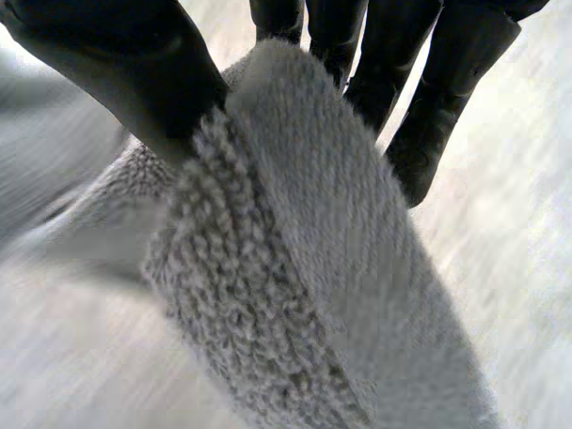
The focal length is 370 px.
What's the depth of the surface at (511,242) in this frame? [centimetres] about 59 cm
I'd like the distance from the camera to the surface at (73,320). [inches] about 25 in
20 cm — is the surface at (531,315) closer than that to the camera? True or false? false
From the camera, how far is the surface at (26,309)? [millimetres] about 645 mm
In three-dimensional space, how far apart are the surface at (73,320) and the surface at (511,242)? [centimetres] about 73 cm
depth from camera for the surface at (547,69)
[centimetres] about 69 cm
